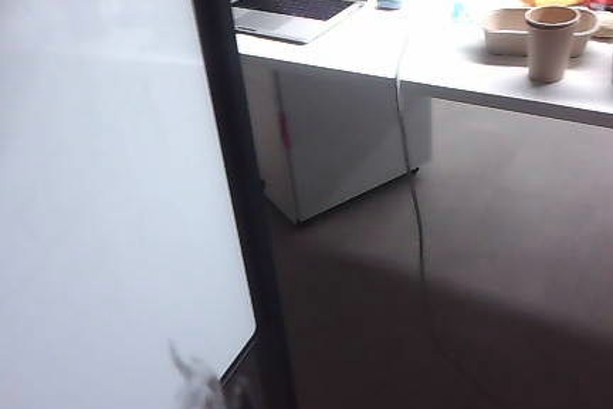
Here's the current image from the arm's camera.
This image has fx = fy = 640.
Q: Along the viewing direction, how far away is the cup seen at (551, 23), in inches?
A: 37 inches
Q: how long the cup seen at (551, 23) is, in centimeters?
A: 11 centimeters
